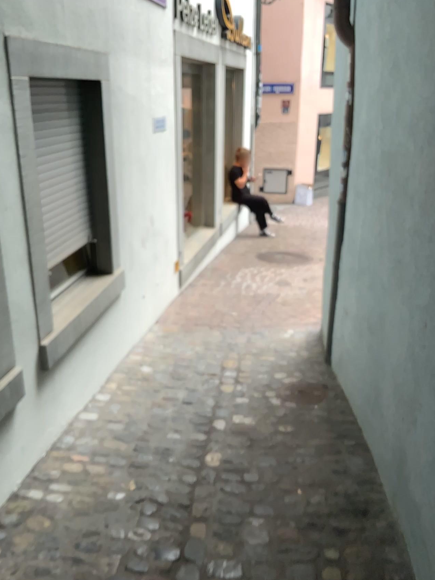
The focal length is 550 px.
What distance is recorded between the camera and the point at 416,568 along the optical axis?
6.18ft

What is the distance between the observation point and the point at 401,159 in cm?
215

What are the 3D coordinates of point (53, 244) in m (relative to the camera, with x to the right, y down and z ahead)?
(-0.86, -0.24, 2.88)

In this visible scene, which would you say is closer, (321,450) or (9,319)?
(9,319)

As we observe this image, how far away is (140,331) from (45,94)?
2091 mm

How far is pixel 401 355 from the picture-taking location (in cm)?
219

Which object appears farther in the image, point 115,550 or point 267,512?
point 267,512

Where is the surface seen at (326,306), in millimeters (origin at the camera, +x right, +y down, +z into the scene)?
(732, 110, 3725)

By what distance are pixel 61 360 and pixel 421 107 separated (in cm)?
205

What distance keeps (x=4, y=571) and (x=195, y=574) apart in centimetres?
68

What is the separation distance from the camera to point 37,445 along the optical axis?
2647 millimetres

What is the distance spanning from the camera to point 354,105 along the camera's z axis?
9.78ft

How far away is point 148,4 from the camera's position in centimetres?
411

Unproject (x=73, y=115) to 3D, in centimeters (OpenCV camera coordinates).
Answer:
(-81, -98, 309)

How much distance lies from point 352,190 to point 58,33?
172 centimetres

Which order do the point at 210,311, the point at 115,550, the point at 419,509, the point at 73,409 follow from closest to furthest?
1. the point at 419,509
2. the point at 115,550
3. the point at 73,409
4. the point at 210,311

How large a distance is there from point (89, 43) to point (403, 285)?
210 cm

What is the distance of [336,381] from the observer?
345cm

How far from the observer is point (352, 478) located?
2.54 metres

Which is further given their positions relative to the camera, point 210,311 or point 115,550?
point 210,311

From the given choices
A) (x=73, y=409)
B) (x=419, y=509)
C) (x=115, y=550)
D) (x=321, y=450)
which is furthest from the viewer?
(x=73, y=409)

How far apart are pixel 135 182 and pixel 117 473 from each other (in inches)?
86.8

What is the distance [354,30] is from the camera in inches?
112
